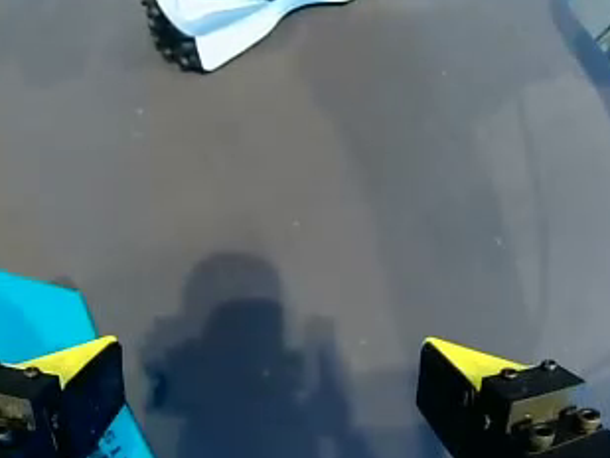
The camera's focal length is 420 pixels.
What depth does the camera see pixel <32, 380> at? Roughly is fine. ~7cm
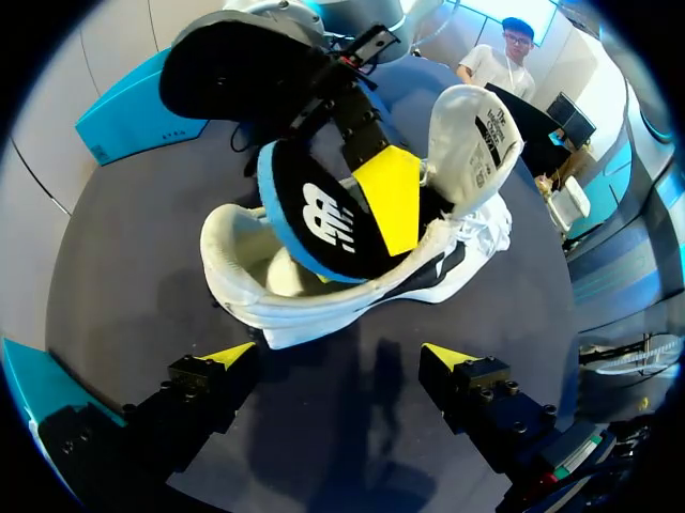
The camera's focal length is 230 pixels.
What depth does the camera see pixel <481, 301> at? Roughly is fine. ~21cm
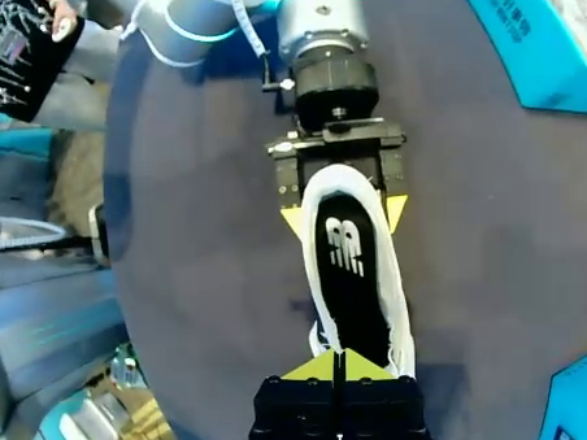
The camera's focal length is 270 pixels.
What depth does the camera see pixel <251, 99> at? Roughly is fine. ~33cm
